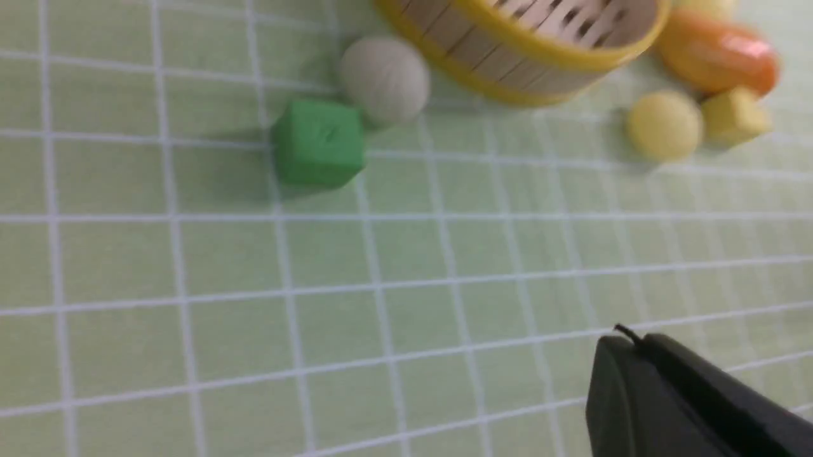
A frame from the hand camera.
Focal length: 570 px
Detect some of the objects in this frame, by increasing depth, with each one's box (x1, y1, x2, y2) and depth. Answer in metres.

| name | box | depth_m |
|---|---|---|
| green cube | [272, 99, 365, 187] | 0.284 |
| white ball | [340, 37, 431, 125] | 0.330 |
| yellow ball | [627, 91, 704, 162] | 0.449 |
| orange object | [656, 10, 780, 96] | 0.481 |
| yellow cube | [701, 87, 772, 148] | 0.490 |

